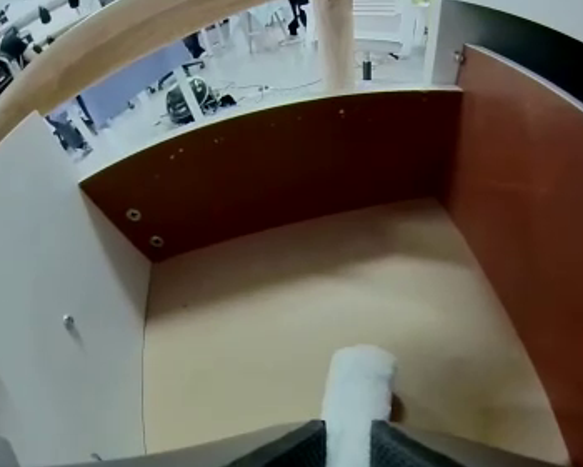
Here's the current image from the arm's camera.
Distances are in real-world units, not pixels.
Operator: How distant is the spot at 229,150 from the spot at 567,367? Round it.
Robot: 10 inches.
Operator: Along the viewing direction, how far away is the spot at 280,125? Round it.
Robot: 6 inches.
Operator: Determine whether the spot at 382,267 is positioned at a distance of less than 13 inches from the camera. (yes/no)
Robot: Yes.
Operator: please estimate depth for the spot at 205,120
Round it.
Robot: 6 inches.
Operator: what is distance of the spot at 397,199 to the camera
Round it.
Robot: 8 inches.
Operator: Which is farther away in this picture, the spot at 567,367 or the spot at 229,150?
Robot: The spot at 229,150.
